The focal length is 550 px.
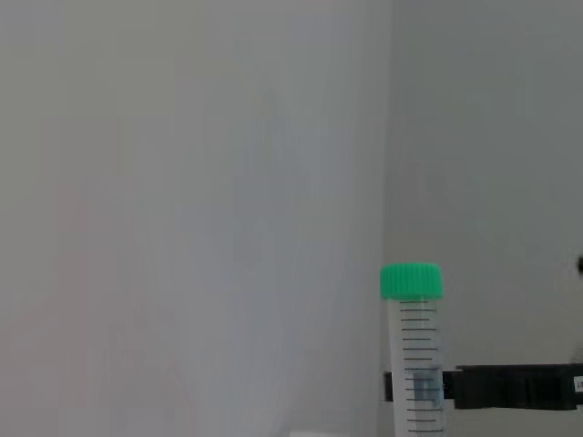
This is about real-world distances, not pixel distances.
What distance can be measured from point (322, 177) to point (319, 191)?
0.91 inches

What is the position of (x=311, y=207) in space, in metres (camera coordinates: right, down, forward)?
(0.035, -0.018, 0.739)

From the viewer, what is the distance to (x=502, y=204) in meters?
0.931

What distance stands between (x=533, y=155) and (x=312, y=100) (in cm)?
41.6

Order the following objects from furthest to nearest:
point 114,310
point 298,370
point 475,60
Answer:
1. point 475,60
2. point 298,370
3. point 114,310

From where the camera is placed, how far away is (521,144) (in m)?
0.928

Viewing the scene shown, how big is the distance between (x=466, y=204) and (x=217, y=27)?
0.587 metres

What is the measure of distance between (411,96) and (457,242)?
28.1 centimetres

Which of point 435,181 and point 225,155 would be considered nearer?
point 225,155

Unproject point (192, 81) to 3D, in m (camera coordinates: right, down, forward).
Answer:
(-0.084, -0.127, 0.506)

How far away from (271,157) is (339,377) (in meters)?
0.377

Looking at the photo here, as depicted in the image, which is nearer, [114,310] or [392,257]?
[114,310]

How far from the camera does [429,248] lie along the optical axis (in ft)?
3.204

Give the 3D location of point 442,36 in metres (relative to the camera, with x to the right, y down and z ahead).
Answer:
(0.281, -0.331, 1.004)

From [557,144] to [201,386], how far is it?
0.700 meters

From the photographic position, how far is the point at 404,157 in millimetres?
1011

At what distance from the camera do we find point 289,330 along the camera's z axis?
684mm

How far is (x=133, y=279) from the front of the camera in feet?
1.450

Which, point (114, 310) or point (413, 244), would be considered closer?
point (114, 310)

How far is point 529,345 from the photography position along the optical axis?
0.892 meters

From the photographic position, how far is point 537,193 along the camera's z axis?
909 mm

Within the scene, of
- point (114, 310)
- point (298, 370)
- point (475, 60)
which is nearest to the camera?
point (114, 310)

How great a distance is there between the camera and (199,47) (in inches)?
20.17
